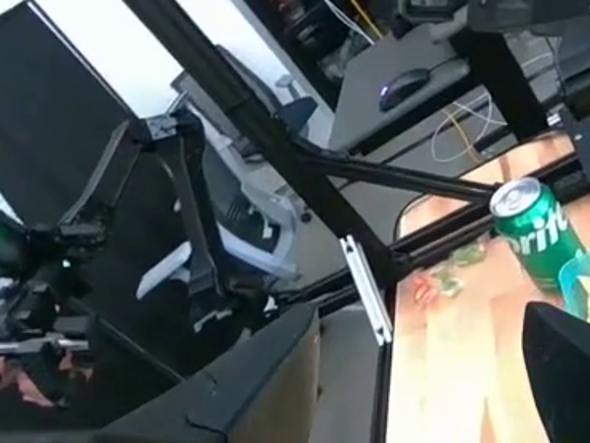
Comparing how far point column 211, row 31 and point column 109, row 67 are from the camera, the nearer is point column 109, row 67.
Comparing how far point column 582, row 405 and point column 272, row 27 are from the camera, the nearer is point column 582, row 405.
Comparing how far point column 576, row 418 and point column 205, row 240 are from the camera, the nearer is point column 576, row 418.
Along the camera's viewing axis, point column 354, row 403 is 63.8 centimetres out.
